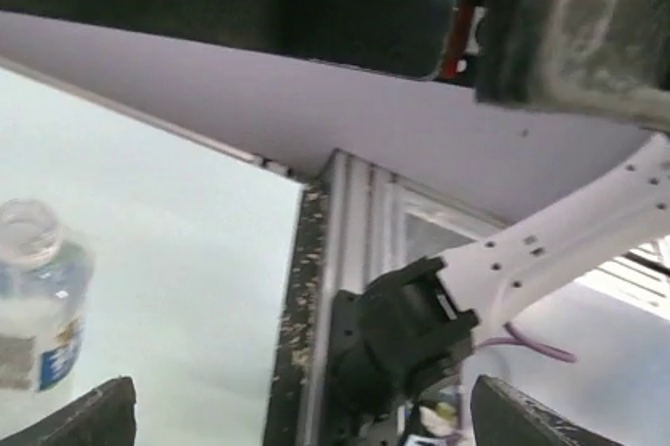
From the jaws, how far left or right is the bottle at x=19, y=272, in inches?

Roughly 5.3 inches left for the bottle at x=19, y=272.

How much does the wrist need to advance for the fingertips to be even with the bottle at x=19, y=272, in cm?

The bottle at x=19, y=272 is 12.4 centimeters ahead.

